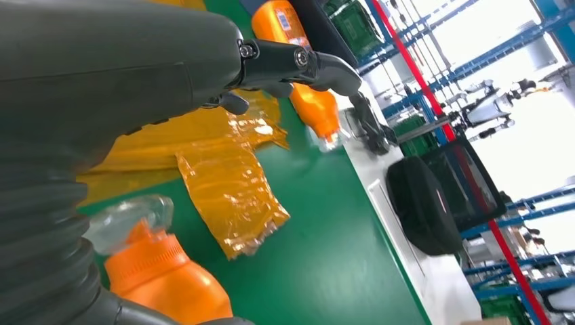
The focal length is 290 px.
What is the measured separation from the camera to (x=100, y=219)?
185 millimetres

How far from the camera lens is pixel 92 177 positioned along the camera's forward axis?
228mm

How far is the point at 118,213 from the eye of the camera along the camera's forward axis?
0.187 meters

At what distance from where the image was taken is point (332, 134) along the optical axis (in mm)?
519

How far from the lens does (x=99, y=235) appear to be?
7.31 inches

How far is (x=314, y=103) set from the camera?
1.653ft

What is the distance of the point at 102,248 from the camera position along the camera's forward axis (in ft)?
0.618
